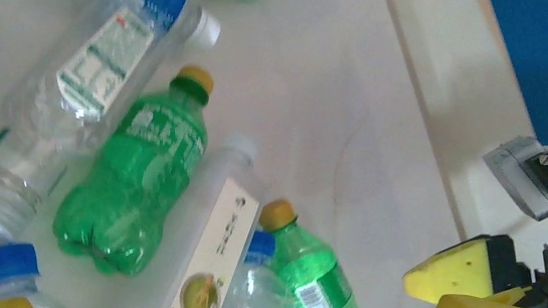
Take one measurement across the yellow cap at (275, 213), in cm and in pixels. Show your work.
Real size ≈ 2.2 cm
Endpoints: (269, 202), (282, 227)
Size in the image = √((282 − 269)² + (227 − 202)²) = 28 px
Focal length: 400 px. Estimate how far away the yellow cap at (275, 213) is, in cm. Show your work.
Depth = focal length × real size ÷ size in the image = 400 × 2.2 ÷ 28 = 31.4 cm
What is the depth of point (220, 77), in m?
0.374
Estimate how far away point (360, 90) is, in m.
0.541
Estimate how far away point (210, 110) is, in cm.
35.6
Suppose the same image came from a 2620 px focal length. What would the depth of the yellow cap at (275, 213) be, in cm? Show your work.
Depth = focal length × real size ÷ size in the image = 2620 × 2.2 ÷ 28 = 205.9 cm
